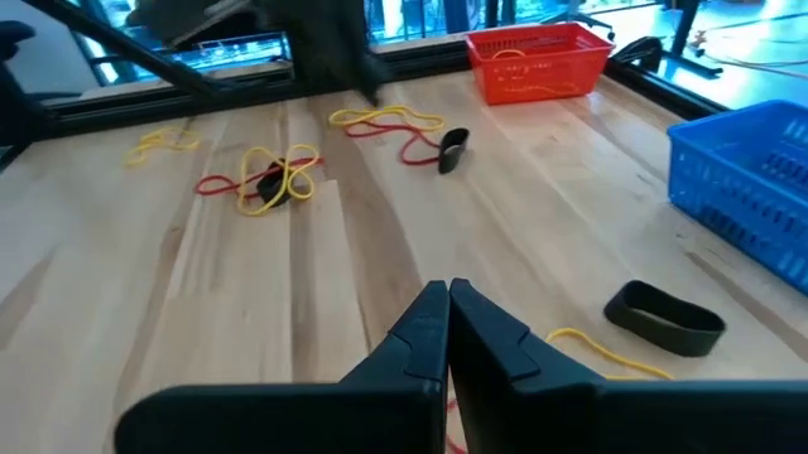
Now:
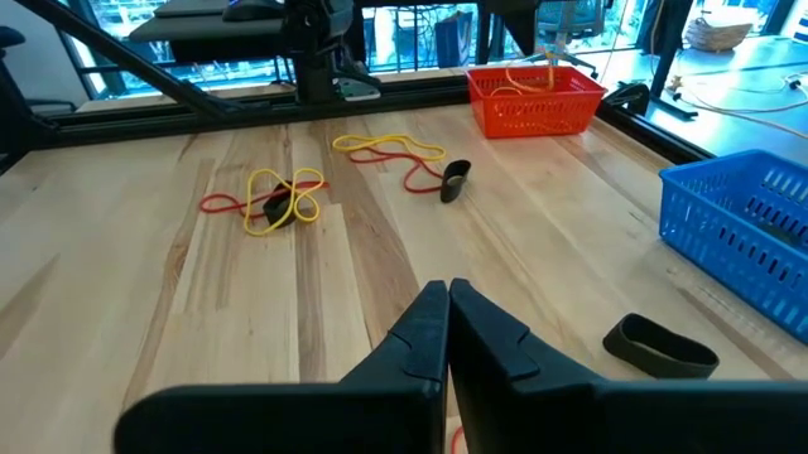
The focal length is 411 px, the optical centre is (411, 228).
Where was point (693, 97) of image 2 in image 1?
[719, 52]
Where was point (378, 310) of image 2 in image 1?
[372, 288]
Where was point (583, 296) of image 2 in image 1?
[585, 264]
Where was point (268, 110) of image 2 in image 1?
[262, 88]
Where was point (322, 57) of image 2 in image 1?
[313, 31]
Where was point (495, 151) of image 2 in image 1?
[496, 118]
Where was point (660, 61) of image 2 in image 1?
[683, 15]
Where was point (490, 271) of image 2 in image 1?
[487, 242]
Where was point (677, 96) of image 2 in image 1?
[700, 52]
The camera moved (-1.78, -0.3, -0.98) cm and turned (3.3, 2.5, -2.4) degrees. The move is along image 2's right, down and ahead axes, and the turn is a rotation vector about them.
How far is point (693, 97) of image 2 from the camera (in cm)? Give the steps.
Match in image 1: (719, 52)
Lens distortion: small
Without the rotation = (719, 52) rotated by (-3.3, -2.5, 2.4) degrees = (692, 96)
Parallax in x = 692 − 693 = -1 px, too small to triangulate
Estimated depth ≈ 295.6 cm
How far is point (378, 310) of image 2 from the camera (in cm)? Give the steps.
Match in image 1: (372, 288)
Lens distortion: small
Without the rotation = (372, 288) rotated by (-3.3, -2.5, 2.4) degrees = (350, 311)
Parallax in x = 350 − 378 = -28 px
Pixels from centre = 350 − 411 = -61 px
Depth = (focal length × move right − pixels from centre × move ahead) / parallax = (411 × (-1.78) − (-61) × (-0.98)) / (-28) = (-731.58 − 59.78) / (-28) = -791.36 / (-28) = 28.3 cm
